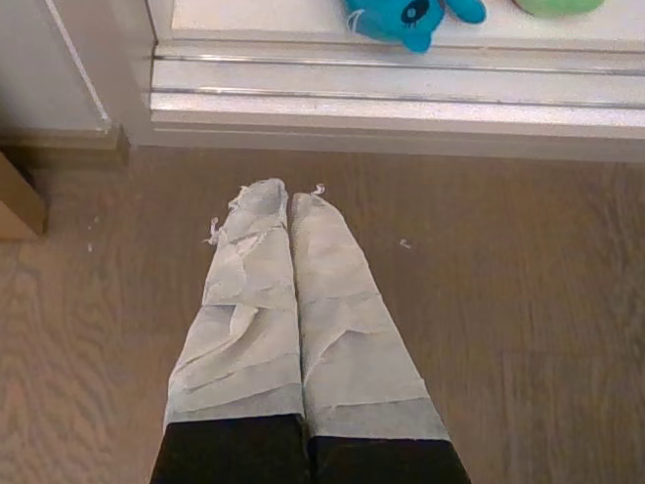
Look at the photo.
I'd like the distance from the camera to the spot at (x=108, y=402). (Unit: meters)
roughly 0.664 meters
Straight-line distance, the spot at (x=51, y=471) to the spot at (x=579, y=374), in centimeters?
roughly 57.3 centimeters
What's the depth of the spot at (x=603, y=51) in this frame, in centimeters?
roughly 78.1 centimeters
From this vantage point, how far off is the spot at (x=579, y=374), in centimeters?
roughly 73.5 centimeters
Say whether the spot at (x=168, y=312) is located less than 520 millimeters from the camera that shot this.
no
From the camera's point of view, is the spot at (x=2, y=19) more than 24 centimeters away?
yes
